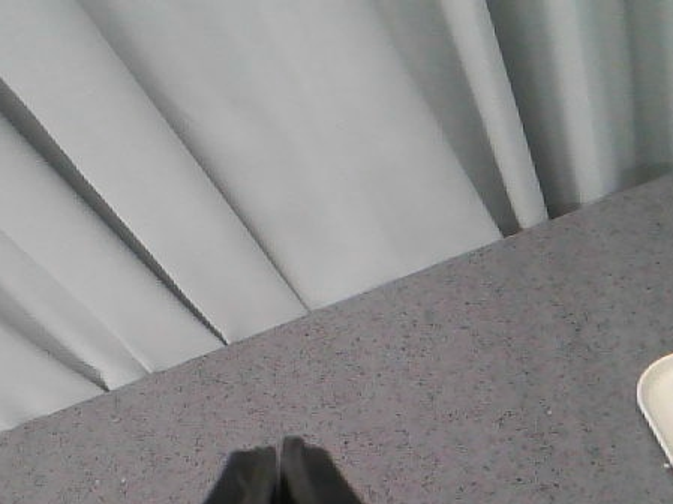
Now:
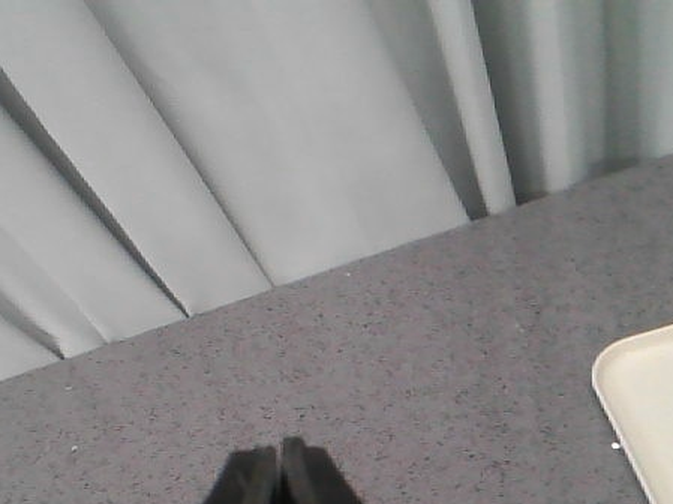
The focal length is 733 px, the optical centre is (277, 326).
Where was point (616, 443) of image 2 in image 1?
[666, 462]
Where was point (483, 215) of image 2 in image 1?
[515, 230]
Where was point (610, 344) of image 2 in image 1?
[654, 360]
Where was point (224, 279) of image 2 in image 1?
[260, 307]
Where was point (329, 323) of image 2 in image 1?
[367, 346]
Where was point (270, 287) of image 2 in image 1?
[306, 312]
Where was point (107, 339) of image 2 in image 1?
[149, 370]
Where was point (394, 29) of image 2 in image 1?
[419, 56]
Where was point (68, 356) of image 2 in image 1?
[112, 388]
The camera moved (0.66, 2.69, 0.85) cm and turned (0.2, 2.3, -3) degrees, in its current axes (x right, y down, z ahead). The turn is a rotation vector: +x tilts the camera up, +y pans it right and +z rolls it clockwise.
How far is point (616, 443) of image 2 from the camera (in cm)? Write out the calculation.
In image 1: (666, 462)
Lens distortion: small
With the camera's turn undone = (666, 462) rotated by (-0.2, -2.3, 3) degrees = (622, 481)
Parallax in y = 481 - 443 = 38 px
Pixels from centre = 481 - 326 = 155 px
Depth = (focal length · move down - pixels from centre · move ahead) / parallax = (733 · 2.69 - 155 · 0.85) / 38 = (1971.77 - 131.75) / 38 = 1840.02 / 38 = 48.4 cm
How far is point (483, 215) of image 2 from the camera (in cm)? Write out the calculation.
In image 1: (515, 230)
Lens distortion: small
With the camera's turn undone = (515, 230) rotated by (-0.2, -2.3, 3) degrees = (487, 245)
Parallax in y = 245 - 215 = 30 px
Pixels from centre = 245 - 326 = -81 px
Depth = (focal length · move down - pixels from centre · move ahead) / parallax = (733 · 2.69 - (-81) · 0.85) / 30 = (1971.77 - (-68.85)) / 30 = 2040.62 / 30 = 68.0 cm
